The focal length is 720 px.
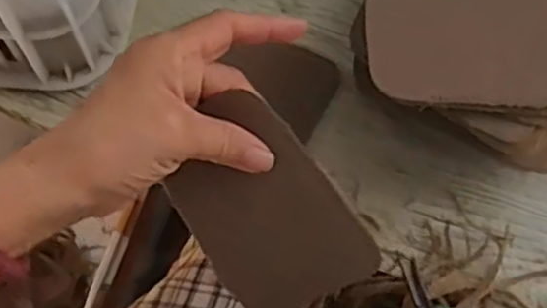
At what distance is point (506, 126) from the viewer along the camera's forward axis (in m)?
0.40

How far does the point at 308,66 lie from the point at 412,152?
9.2cm

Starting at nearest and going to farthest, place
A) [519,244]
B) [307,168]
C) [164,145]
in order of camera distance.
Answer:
[164,145], [307,168], [519,244]

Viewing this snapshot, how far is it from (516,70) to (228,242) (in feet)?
0.60

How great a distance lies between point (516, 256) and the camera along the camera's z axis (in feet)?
1.46

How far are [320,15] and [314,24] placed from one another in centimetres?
1.1

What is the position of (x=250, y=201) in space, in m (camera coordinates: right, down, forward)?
(-0.012, 0.024, 0.370)

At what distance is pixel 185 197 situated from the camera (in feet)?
1.23

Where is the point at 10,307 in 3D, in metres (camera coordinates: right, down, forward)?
(-0.308, 0.180, 0.832)

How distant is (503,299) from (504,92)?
130mm

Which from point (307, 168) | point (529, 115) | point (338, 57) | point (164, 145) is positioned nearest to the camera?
point (164, 145)

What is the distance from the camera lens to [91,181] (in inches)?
12.57

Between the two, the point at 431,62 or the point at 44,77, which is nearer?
the point at 431,62

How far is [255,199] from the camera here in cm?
36.8

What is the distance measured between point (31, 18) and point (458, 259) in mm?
294

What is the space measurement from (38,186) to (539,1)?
0.29 meters

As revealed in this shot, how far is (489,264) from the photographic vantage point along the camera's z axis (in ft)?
1.43

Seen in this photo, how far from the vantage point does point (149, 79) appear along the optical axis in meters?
0.33

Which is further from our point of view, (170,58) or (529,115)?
(529,115)

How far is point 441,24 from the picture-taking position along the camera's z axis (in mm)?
412

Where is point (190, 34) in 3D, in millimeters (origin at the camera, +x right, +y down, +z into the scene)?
(-40, -57, 344)

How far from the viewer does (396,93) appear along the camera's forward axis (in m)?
0.40

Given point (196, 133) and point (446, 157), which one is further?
point (446, 157)
